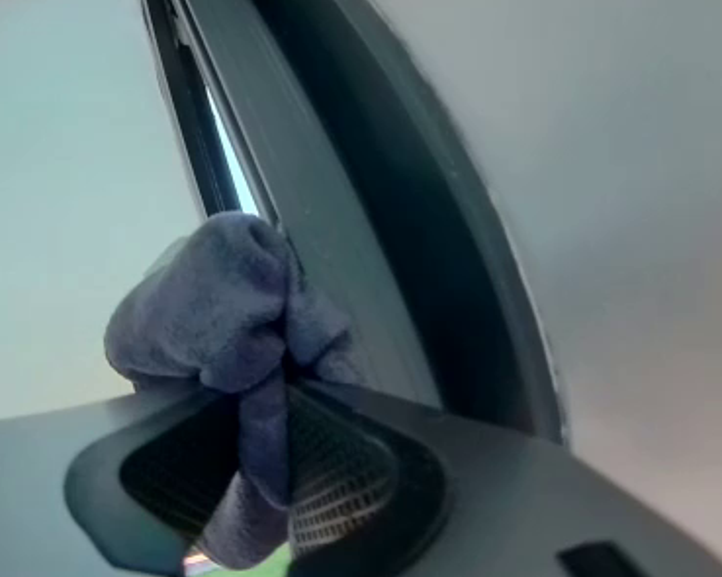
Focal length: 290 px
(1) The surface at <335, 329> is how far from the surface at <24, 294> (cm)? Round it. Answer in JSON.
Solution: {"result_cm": 33}
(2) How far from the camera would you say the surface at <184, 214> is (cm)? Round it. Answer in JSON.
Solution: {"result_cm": 26}
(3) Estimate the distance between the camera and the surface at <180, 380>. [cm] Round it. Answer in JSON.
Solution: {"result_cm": 9}
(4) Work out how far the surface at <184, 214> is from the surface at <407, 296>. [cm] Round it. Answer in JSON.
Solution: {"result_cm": 26}
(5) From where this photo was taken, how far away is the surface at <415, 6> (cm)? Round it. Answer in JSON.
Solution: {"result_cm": 8}
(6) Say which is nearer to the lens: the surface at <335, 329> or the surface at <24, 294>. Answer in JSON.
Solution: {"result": "surface at <335, 329>"}
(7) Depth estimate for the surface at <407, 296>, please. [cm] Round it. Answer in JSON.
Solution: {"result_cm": 12}
